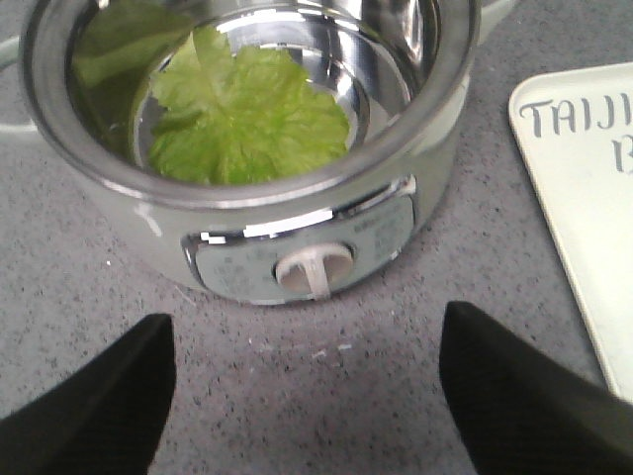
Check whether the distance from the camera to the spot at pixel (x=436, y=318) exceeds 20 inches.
no

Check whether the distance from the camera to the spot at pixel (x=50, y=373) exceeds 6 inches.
yes

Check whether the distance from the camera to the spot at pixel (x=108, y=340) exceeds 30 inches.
no

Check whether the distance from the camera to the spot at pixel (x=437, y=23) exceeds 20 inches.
no

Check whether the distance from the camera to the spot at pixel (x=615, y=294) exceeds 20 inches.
no

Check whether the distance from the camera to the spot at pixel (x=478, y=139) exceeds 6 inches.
yes

